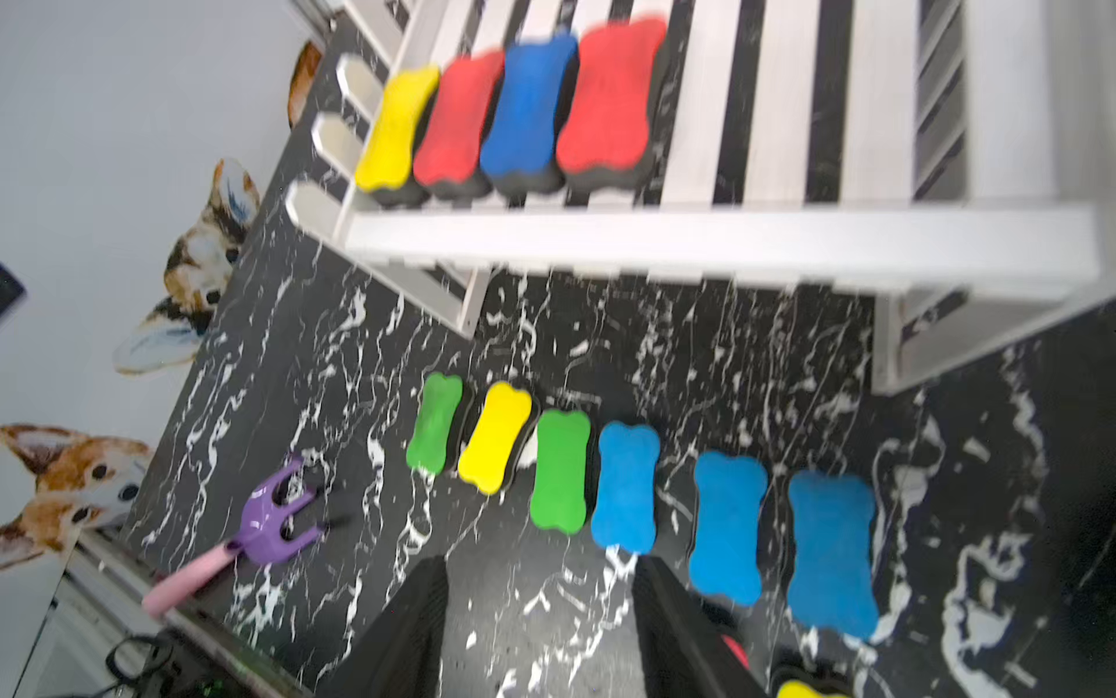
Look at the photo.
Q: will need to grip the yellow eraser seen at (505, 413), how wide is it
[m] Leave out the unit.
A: 0.033
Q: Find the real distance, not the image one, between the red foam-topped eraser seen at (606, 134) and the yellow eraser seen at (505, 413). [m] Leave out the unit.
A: 0.190
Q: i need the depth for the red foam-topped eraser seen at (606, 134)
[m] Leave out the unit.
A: 0.155
